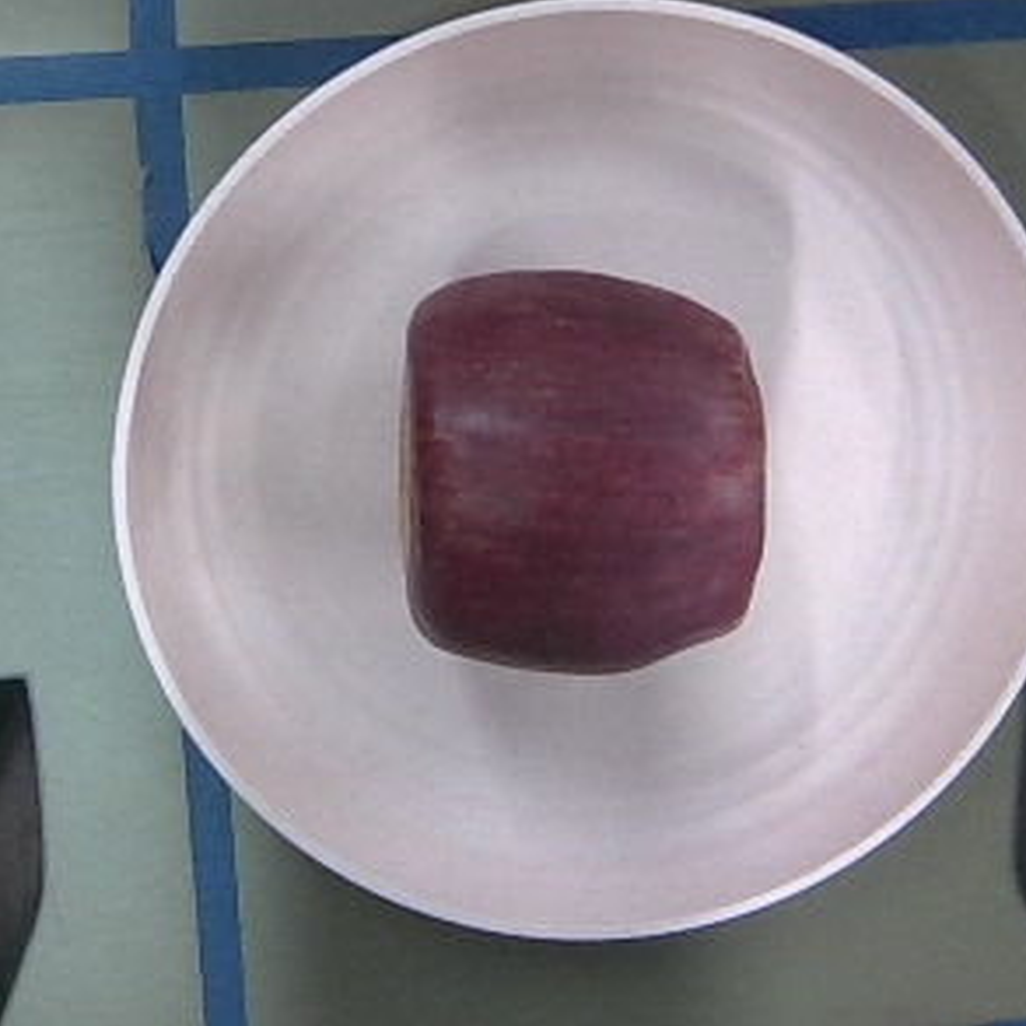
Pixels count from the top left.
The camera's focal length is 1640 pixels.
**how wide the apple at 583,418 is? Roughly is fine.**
6 cm

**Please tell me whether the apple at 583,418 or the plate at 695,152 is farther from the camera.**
The plate

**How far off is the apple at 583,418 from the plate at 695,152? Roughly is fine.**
9 cm

